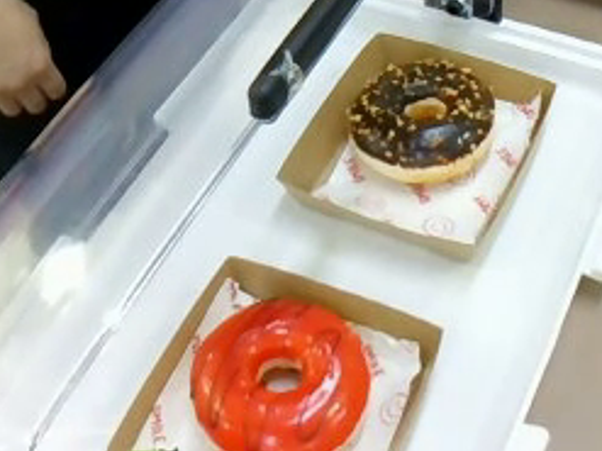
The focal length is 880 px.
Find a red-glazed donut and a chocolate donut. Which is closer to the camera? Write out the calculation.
Red-glazed donut: pixel (271, 427), depth: about 41.8 cm
Chocolate donut: pixel (422, 118), depth: about 55.2 cm
Compare the depths: 41.8 < 55.2
Closer: red-glazed donut
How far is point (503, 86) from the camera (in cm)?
57.7
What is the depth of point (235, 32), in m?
0.413
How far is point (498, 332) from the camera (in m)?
0.481
